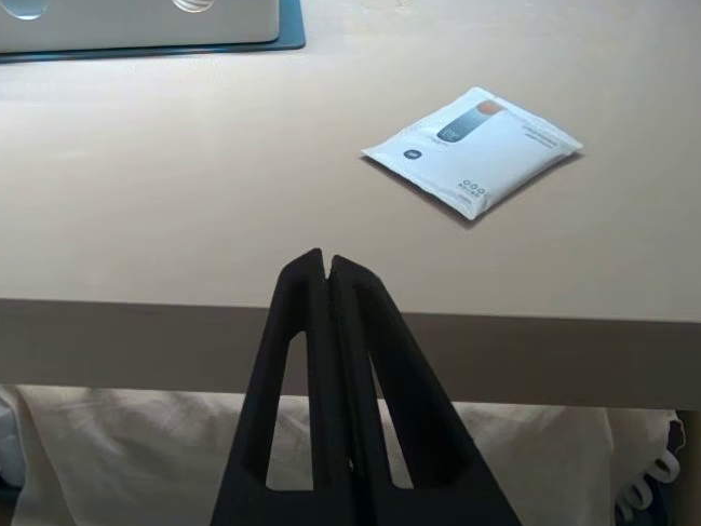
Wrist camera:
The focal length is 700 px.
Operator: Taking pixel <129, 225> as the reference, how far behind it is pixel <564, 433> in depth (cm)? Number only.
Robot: 27.0
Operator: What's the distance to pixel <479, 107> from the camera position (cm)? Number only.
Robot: 55.0
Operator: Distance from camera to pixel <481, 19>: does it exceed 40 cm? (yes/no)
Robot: Yes
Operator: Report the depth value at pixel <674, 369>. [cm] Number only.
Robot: 45.0
